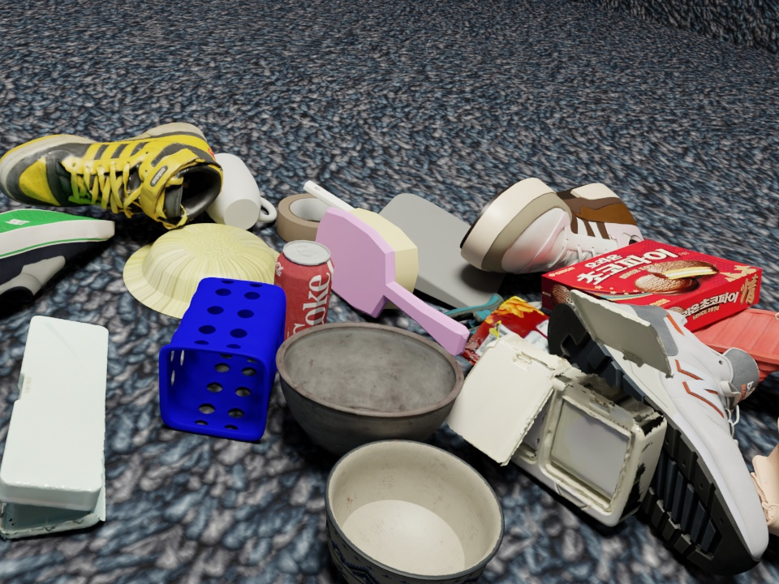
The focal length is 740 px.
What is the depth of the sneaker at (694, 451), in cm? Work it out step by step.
Edges: (579, 292), (744, 571)
Actual size across the view ≈ 25.0 cm
Size in the image = √((744 - 579)² + (571 - 292)²) = 324 px
Distance = focal length · actual size / size in the image = 740 · 25.0 / 324 = 57.1 cm
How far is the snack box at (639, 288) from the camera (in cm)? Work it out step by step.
Edges: (543, 274), (758, 302)
Actual size across the view ≈ 21.8 cm
Size in the image = √((758 - 543)² + (302 - 274)²) = 217 px
Distance = focal length · actual size / size in the image = 740 · 21.8 / 217 = 74.3 cm
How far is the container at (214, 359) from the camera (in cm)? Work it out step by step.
Edges: (222, 278), (222, 438)
Actual size across the view ≈ 13.3 cm
Size in the image = 438 - 278 = 160 px
Distance = focal length · actual size / size in the image = 740 · 13.3 / 160 = 61.5 cm
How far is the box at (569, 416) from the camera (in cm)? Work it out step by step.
Edges: (469, 371), (649, 487)
Actual size across the view ≈ 15.4 cm
Size in the image = √((649 - 469)² + (487 - 371)²) = 214 px
Distance = focal length · actual size / size in the image = 740 · 15.4 / 214 = 53.3 cm
